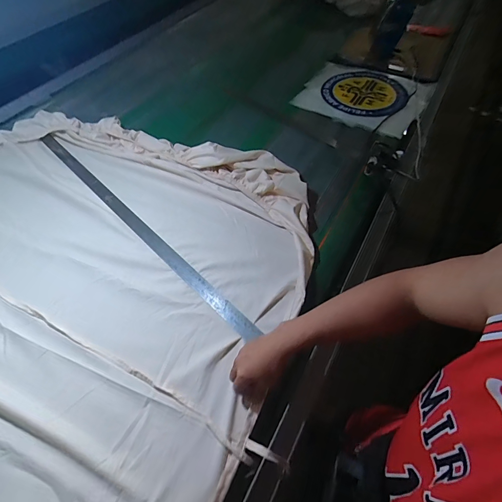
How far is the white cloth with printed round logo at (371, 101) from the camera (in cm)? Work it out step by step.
Edge pixels: (304, 86), (422, 111)
Real span: about 42.5 cm
Span in pixels = sqrt((422 - 304)^2 + (111 - 86)^2) = 121 px
Focal length: about 340 px
Distance = focal length * real span / span in pixels = 340 * 42.5 / 121 = 119.4 cm
